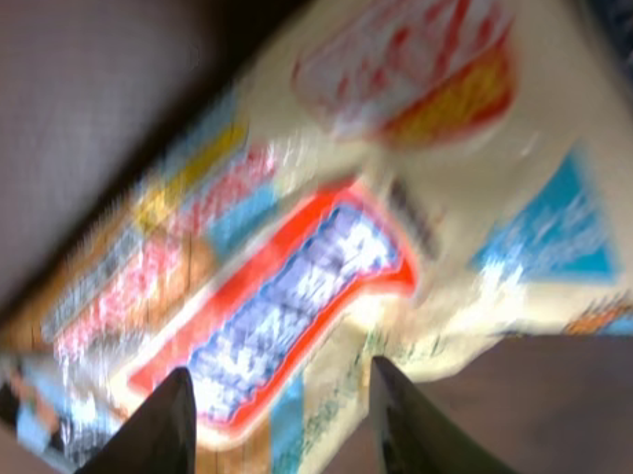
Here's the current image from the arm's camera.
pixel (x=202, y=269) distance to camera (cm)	11.4
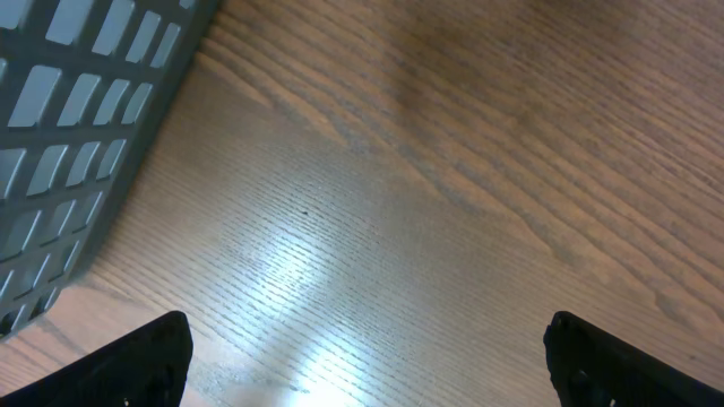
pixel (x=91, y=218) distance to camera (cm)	23.0
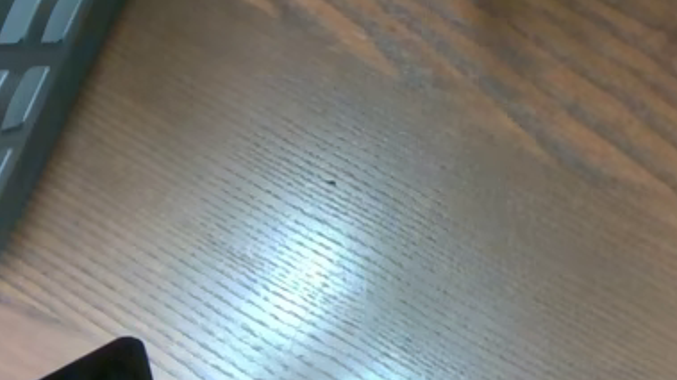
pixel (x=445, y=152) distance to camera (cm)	25.2
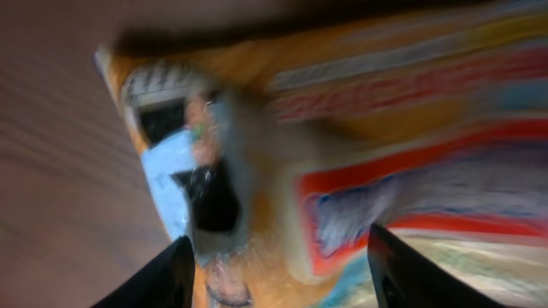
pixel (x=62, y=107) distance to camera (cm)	13.1
